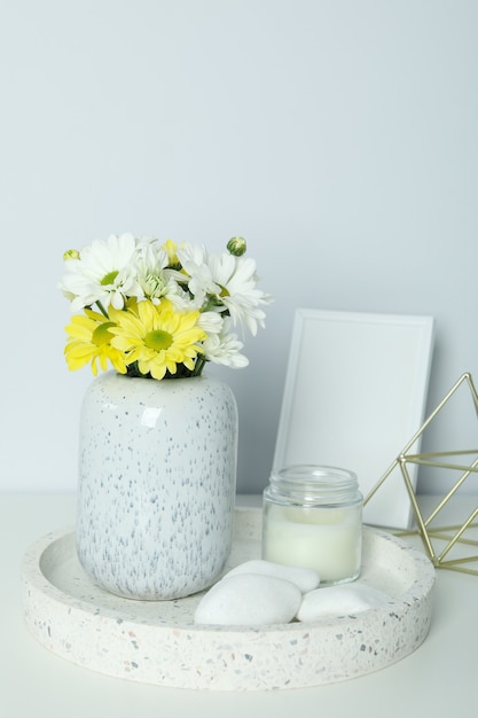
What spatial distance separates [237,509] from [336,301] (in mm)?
335

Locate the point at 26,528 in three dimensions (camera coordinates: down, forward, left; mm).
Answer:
(195, 1077, 245)

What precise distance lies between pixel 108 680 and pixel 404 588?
1.01 feet

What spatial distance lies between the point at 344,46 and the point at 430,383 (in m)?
0.45

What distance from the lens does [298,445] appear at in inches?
45.6

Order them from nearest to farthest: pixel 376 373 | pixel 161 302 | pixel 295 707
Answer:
pixel 295 707
pixel 161 302
pixel 376 373

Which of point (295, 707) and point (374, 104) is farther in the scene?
point (374, 104)

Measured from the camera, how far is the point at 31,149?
1.17m

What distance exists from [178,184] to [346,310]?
0.27 meters

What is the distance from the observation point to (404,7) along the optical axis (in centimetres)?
119

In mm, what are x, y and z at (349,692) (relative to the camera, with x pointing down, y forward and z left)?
(244, 685, -81)

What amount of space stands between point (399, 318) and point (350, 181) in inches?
7.6

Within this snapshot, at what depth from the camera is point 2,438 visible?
1213 mm

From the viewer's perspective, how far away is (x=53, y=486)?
1237mm

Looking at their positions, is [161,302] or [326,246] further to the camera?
[326,246]

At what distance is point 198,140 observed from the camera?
3.90 ft

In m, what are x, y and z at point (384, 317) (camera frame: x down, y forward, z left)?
(-0.05, 1.17, -0.18)

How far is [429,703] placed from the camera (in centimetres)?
67

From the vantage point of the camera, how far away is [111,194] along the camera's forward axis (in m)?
1.18

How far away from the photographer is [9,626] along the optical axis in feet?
2.61

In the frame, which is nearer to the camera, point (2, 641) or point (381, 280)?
point (2, 641)

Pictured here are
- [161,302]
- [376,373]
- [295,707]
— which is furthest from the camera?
[376,373]

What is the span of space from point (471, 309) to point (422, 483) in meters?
0.24
